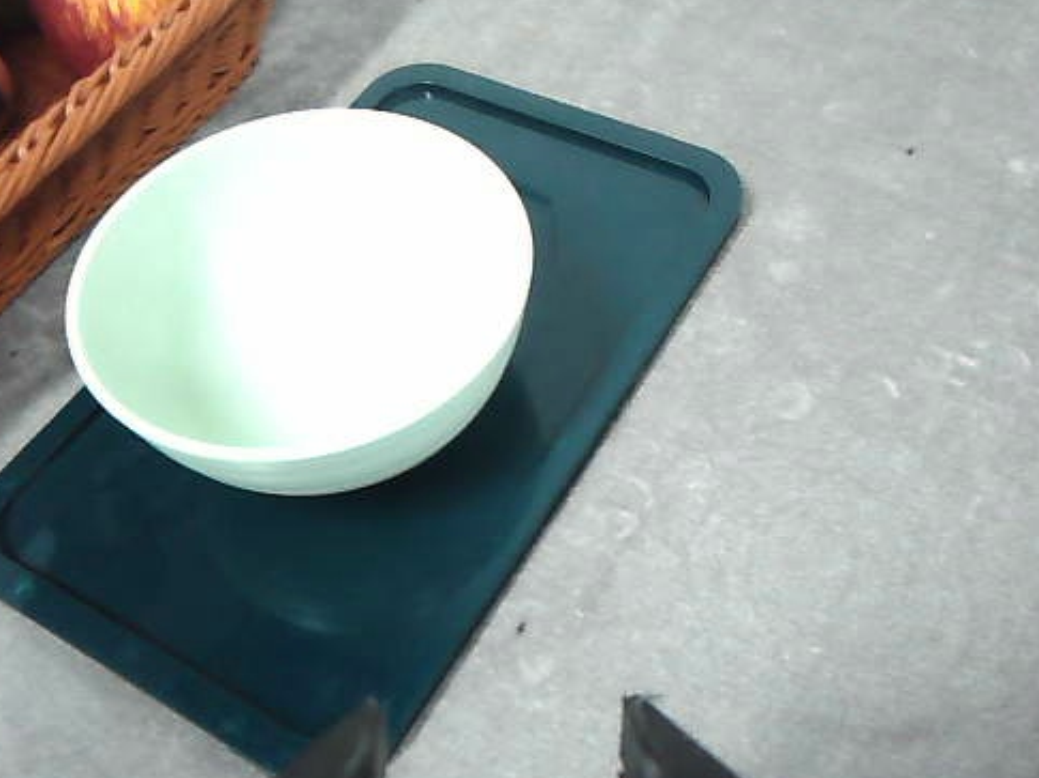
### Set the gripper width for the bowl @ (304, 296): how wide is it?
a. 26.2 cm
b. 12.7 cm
b.

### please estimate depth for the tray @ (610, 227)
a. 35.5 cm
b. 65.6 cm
a.

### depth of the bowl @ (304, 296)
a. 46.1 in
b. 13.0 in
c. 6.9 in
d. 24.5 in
b.

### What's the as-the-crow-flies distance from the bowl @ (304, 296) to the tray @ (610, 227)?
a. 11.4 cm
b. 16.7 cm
a.

